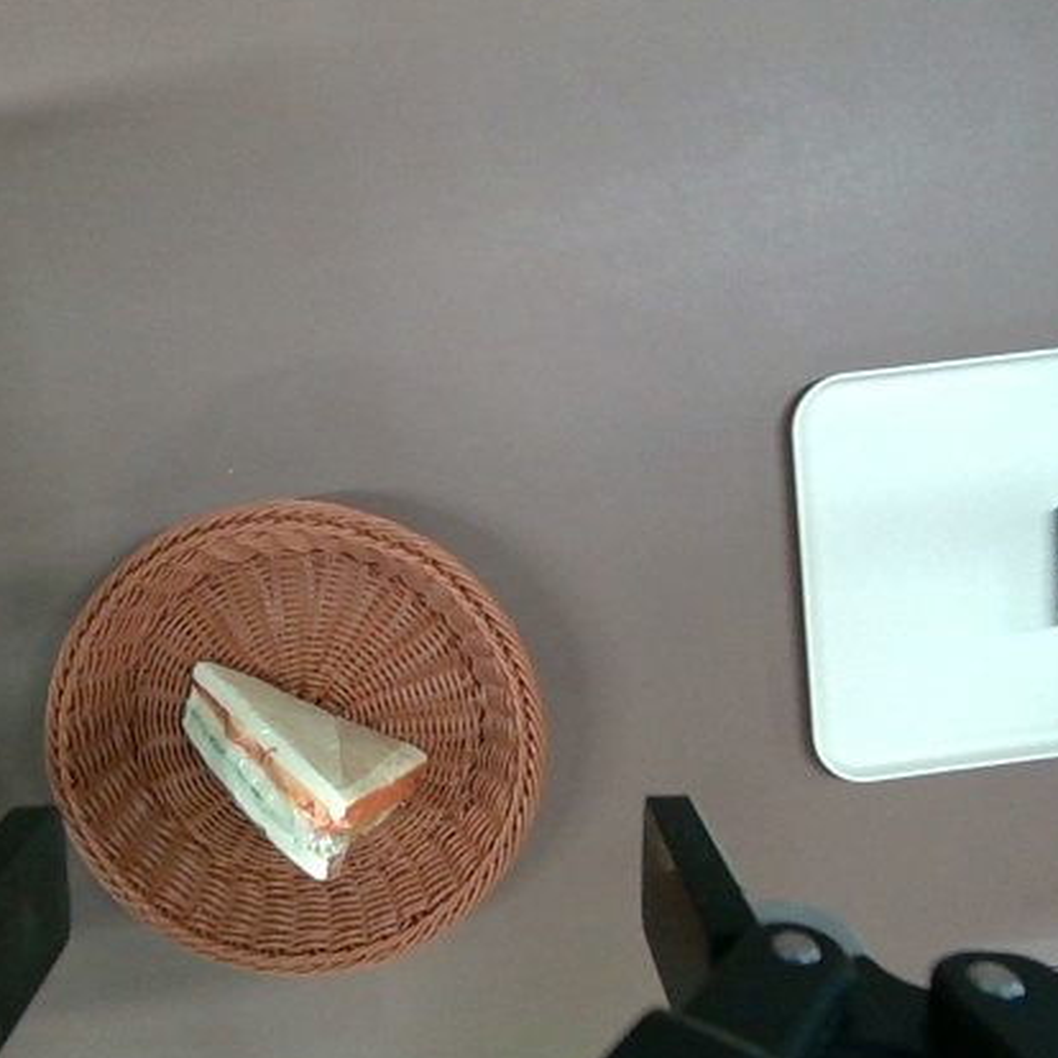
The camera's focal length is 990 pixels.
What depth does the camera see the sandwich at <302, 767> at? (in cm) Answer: 52.9
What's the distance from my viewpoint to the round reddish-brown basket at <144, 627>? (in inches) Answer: 23.7
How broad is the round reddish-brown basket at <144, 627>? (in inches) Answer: 11.5
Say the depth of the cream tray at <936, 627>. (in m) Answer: 0.634
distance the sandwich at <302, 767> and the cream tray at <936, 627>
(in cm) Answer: 40.6
